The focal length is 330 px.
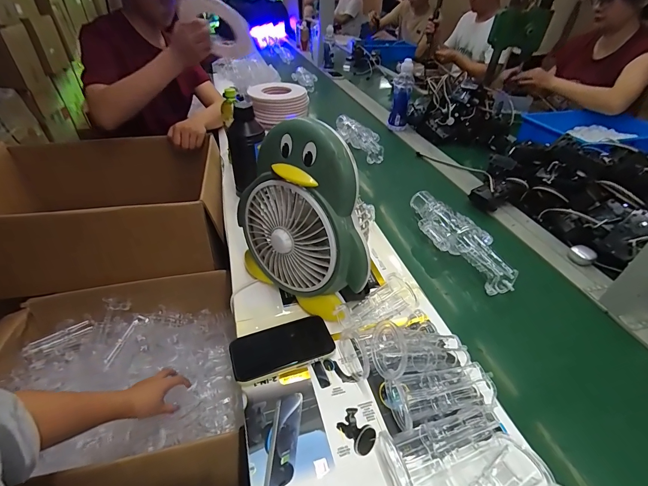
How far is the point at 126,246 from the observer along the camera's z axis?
2.473 feet

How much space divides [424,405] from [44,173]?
1.140m

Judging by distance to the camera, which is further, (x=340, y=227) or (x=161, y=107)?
(x=161, y=107)

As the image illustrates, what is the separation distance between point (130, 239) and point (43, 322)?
27.7 centimetres

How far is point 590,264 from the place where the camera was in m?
0.685

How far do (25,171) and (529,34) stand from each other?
1679 millimetres

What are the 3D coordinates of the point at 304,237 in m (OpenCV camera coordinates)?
(-0.030, -0.007, 0.481)

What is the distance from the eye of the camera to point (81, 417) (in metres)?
0.467

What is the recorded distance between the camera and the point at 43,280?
2.438 ft

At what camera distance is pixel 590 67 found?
132.3 cm

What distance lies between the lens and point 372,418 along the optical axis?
0.424m

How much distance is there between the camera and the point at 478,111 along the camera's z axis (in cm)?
117.6

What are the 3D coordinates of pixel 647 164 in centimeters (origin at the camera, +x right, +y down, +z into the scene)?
(65.8, -15.9, 68.4)

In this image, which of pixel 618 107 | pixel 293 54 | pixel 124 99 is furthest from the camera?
pixel 293 54

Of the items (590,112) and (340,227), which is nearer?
(340,227)

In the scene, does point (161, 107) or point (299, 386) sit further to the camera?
point (161, 107)

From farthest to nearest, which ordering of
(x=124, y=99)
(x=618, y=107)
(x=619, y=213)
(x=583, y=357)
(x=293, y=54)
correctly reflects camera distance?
(x=293, y=54) > (x=618, y=107) > (x=124, y=99) > (x=619, y=213) > (x=583, y=357)

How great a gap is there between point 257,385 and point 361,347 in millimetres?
155

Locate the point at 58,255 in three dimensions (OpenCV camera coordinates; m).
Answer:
(-0.607, 0.028, 0.729)

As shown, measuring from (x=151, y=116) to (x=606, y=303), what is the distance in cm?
118.5

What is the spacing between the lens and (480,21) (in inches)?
73.72

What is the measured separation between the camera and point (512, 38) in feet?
3.928

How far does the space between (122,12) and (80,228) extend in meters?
0.806
